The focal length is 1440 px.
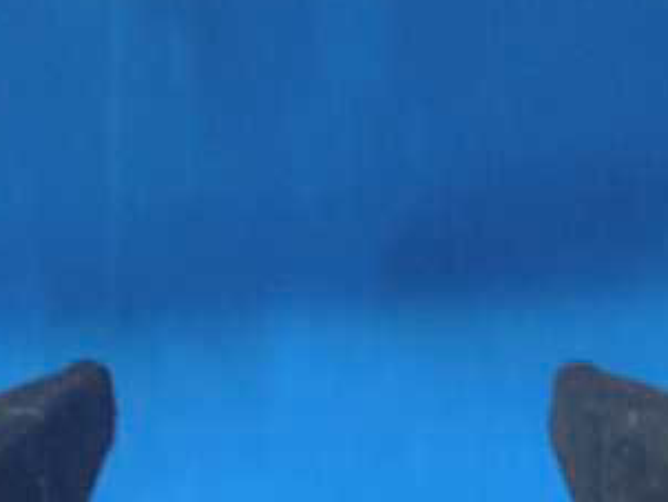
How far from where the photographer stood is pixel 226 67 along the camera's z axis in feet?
0.652

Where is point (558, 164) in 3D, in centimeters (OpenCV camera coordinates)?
(3.1, -1.2, 20.1)

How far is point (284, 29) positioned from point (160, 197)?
0.094ft

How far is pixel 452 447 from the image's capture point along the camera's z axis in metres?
0.204

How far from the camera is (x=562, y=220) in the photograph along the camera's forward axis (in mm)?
201

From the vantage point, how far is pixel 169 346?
20.2 centimetres

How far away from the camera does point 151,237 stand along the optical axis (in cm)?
20.0

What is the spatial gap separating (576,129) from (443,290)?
1.13 inches

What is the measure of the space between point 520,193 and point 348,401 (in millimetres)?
38

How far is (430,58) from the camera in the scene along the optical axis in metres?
0.199

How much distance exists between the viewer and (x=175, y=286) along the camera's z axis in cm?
20.1

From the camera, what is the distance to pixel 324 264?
7.92 inches

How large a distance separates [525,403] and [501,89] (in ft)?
0.145

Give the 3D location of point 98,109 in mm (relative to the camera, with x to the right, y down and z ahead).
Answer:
(-32, -19, 199)

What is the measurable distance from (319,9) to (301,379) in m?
0.051

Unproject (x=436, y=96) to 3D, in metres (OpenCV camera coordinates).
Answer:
(0.014, -0.021, 0.200)

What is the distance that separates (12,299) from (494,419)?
0.230 ft

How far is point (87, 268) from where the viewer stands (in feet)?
0.658
